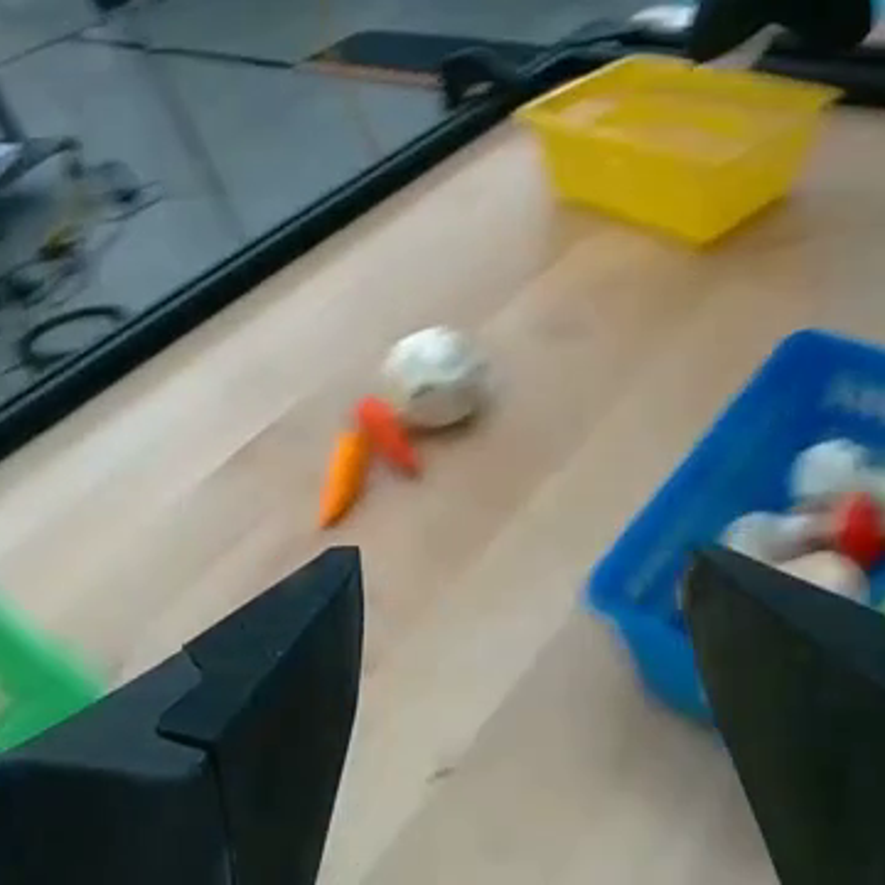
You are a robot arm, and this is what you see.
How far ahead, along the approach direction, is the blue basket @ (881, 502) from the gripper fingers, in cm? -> 17 centimeters.
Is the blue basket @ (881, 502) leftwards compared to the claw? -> No.
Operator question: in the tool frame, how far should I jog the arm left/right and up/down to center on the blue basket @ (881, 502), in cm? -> 15 centimeters right; 6 centimeters down.
